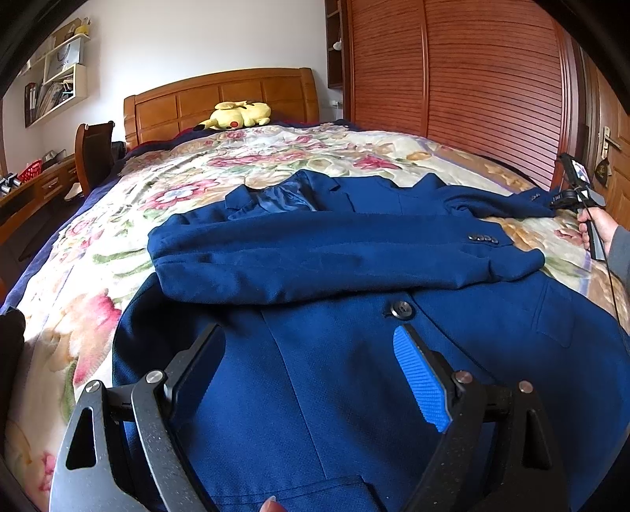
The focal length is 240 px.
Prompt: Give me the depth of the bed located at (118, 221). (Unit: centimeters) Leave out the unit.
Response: 41.3

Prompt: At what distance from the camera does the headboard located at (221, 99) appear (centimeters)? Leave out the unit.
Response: 132.6

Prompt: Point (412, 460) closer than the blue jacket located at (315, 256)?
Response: Yes.

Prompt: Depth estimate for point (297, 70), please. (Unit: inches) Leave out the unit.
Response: 55.5

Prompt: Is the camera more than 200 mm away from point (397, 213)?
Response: Yes.

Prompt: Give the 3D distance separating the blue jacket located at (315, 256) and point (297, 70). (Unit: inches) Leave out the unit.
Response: 74.0

